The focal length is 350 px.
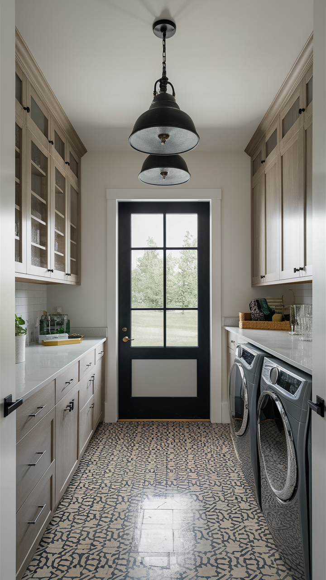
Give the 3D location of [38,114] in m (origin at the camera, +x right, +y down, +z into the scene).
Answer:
(-0.82, -1.15, 2.33)

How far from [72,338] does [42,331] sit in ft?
0.86

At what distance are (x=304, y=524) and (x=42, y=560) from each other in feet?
3.97

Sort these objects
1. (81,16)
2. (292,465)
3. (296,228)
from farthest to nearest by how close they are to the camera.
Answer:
1. (296,228)
2. (81,16)
3. (292,465)

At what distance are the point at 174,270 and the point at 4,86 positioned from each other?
2.63 meters

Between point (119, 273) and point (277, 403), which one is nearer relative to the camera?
point (277, 403)

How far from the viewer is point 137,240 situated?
3629 millimetres

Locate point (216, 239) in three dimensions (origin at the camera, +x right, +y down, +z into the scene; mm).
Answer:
(525, -494, 3488)

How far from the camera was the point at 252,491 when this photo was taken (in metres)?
2.25

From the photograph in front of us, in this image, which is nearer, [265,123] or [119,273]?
[265,123]

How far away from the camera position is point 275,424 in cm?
165

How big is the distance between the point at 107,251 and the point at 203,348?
1376mm

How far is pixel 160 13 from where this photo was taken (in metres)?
1.80

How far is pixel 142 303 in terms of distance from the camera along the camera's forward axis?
3625 millimetres

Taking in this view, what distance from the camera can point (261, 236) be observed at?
3.12m

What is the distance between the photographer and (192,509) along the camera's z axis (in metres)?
2.06

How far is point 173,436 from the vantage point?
316 centimetres

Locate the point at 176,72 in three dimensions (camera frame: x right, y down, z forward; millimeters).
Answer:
(89, -1395, 2268)

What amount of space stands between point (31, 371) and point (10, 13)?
1.49 m

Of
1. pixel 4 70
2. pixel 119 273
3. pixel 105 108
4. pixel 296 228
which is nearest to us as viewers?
pixel 4 70

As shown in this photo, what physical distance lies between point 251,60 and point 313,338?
5.95 feet

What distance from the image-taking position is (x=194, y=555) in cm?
169

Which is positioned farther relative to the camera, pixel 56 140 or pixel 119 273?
pixel 119 273
